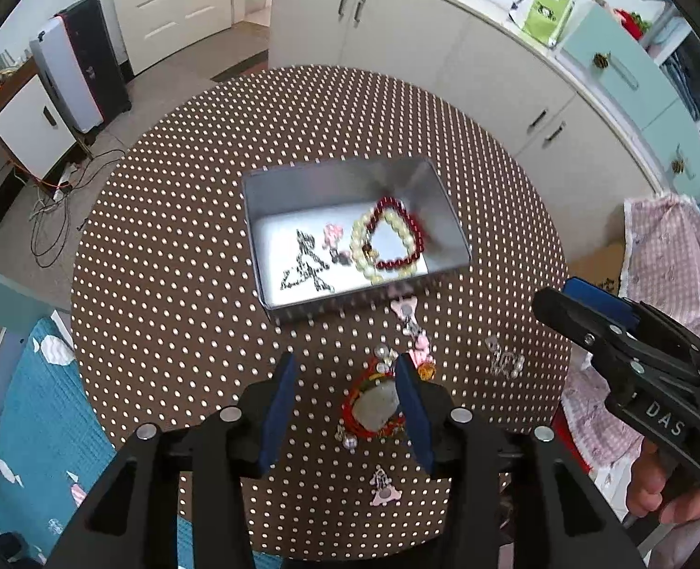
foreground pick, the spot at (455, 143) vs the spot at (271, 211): the spot at (271, 211)
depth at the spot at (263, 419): 0.078 m
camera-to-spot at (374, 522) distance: 0.183 m
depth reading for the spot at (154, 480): 0.048 m
